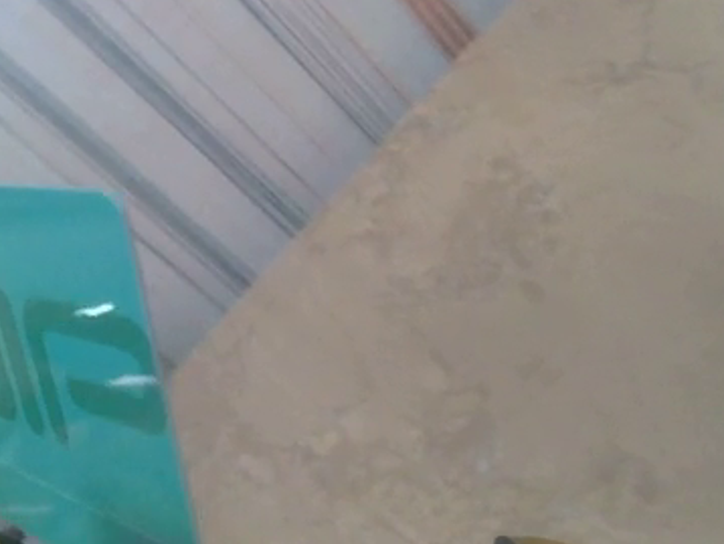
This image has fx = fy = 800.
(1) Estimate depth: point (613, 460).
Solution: 35.1 cm
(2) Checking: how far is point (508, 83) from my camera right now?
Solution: 61.1 cm
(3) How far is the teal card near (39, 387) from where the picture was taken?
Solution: 9.5 cm
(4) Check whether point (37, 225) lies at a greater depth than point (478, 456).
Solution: No
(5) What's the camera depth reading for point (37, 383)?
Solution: 9.5 cm
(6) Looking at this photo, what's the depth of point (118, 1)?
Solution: 63.0 cm
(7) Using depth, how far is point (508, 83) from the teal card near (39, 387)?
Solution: 55.8 cm
